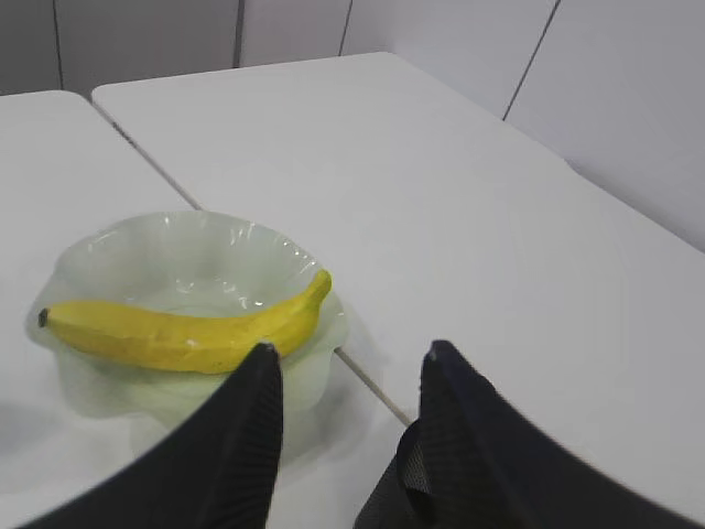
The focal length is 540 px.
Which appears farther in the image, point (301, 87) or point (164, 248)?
point (301, 87)

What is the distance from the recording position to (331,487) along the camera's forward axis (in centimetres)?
37.8

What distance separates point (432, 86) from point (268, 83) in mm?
325

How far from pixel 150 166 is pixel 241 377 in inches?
22.06

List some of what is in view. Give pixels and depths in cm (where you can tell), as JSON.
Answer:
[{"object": "banana", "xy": [176, 332], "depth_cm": 39.6}, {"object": "plate", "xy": [310, 265]}]

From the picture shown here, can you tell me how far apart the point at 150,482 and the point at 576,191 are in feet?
2.768

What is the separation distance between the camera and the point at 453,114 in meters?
0.934

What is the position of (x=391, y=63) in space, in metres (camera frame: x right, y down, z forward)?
(0.071, -0.347, 1.046)

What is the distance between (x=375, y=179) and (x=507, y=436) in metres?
0.639

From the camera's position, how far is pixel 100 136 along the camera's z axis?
0.629m

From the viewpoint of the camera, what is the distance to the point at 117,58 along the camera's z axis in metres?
1.297

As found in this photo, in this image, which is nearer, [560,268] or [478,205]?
[560,268]

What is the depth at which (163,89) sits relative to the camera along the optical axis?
0.751 m

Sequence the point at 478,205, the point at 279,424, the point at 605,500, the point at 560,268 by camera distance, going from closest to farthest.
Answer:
the point at 605,500
the point at 279,424
the point at 560,268
the point at 478,205

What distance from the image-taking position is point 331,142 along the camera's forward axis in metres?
0.753

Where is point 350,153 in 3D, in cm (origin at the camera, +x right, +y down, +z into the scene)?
(-0.6, -12.3, 74.3)

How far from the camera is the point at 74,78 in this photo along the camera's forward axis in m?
1.275

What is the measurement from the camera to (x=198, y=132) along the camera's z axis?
2.258ft
